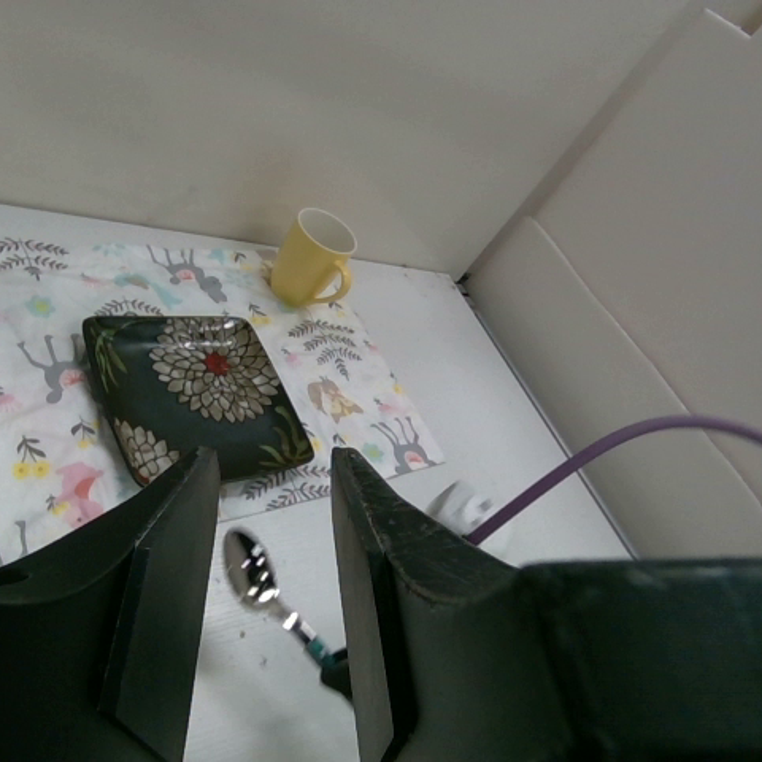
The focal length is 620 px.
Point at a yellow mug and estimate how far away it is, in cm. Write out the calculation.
Pixel: (316, 250)
Opposite edges: (303, 305), (329, 214)
Size in pixels = sqrt((329 - 303)**2 + (305 - 214)**2) = 95 px
Real size ~ 11.6 cm
Depth = focal length * real size / size in pixels = 620 * 11.6 / 95 = 75.7 cm
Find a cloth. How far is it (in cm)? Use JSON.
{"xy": [2, 451], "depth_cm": 48.5}
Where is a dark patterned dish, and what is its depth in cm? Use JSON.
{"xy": [180, 384], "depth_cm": 60.6}
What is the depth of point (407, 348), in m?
0.85
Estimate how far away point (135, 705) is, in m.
0.08
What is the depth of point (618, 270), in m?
0.88
